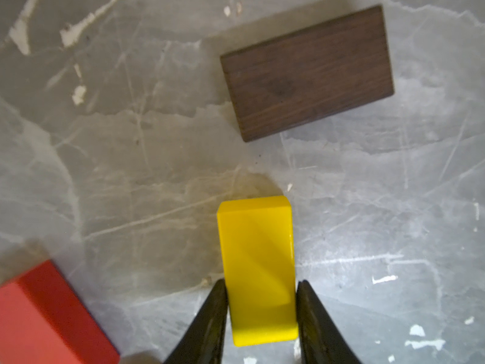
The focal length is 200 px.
> State the distance between the gripper fingertips and the yellow block at <256, 252>. (Unit: inches)
0.9 in.
> How far am I from the dark brown block at <306, 72>, measured at the fingertips? (Unit: inches)
3.5 in.
> How far across, left or right, is the red block at <36, 315> from the jaws? (Unit: inches)
Left 3.7 in.
